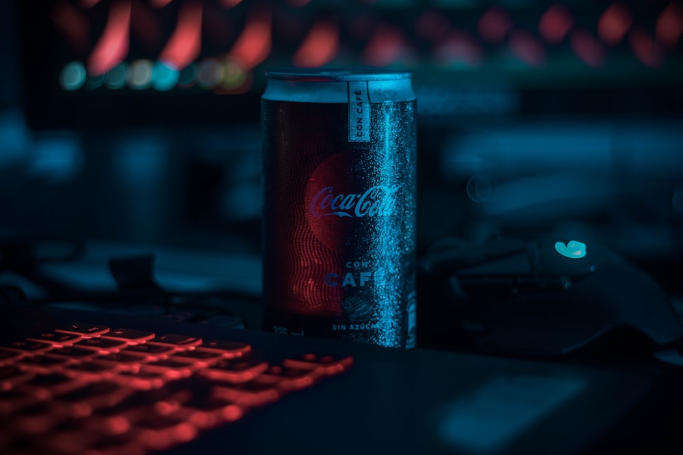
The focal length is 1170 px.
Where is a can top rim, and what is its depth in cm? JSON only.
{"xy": [337, 74], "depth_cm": 43.2}
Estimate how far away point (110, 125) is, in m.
0.63
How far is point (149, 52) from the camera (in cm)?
62.4
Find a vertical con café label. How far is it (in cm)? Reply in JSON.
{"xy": [358, 112], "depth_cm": 42.9}
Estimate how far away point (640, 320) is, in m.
0.45
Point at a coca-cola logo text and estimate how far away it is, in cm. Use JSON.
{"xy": [353, 202], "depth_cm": 43.3}
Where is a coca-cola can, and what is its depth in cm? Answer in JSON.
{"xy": [339, 205], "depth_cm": 43.2}
